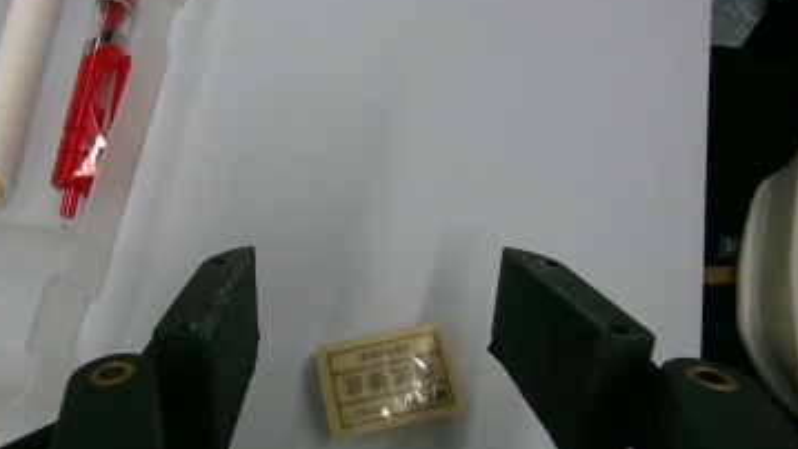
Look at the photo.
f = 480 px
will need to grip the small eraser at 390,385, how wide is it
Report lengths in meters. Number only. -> 0.022
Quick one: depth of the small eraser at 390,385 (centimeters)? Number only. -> 12.2
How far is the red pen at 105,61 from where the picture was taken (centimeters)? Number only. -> 15.0
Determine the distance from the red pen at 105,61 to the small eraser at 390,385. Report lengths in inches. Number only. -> 5.1
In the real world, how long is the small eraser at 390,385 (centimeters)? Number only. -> 3.3
